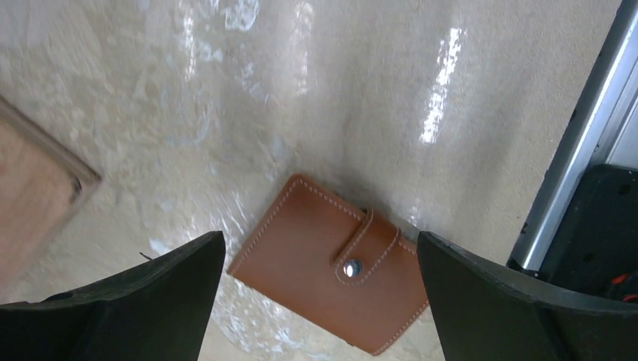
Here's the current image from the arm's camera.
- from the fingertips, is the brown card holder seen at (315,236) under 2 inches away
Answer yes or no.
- Yes
